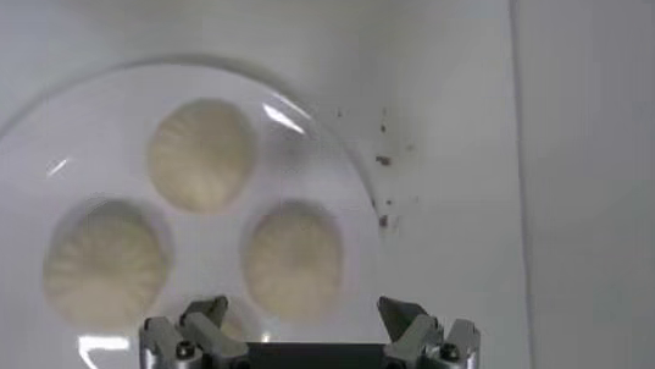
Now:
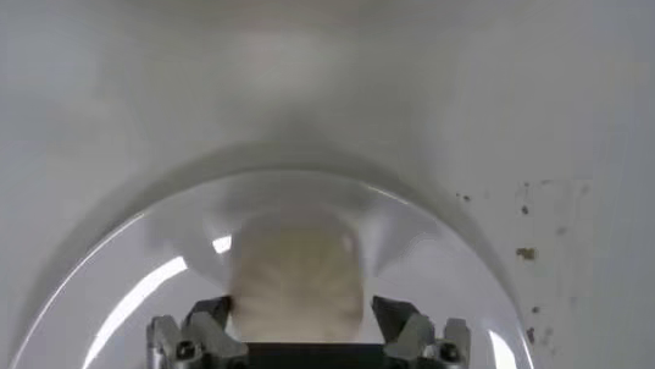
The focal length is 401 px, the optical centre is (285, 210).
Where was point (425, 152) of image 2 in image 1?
[309, 75]
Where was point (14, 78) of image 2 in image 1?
out of view
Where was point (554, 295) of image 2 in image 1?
[404, 193]
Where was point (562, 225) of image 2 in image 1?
[413, 143]
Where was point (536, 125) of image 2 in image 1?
[396, 67]
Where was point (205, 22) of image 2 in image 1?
out of view
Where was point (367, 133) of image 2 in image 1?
[266, 56]
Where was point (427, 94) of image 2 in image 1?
[314, 34]
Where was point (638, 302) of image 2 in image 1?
[468, 208]
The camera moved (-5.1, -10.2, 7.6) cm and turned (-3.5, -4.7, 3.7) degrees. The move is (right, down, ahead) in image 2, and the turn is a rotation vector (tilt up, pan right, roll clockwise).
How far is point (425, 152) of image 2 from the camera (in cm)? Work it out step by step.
In image 1: (309, 75)
Lens distortion: small
Corrected for the turn = (309, 75) rotated by (3.5, 4.7, -3.7) degrees = (333, 44)
Shift in y = 44 - 152 = -108 px
Pixels from centre = 44 - 210 = -166 px
Depth = (focal length * move down - pixels from centre * move ahead) / shift = (401 * (-10.2) - (-166) * 7.6) / (-108) = (-4090.2 - (-1261.6)) / (-108) = -2828.6 / (-108) = 26.2 cm
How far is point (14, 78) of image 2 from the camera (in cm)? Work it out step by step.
In image 1: out of view, so can't triangulate
Estimated depth ~ 23.0 cm
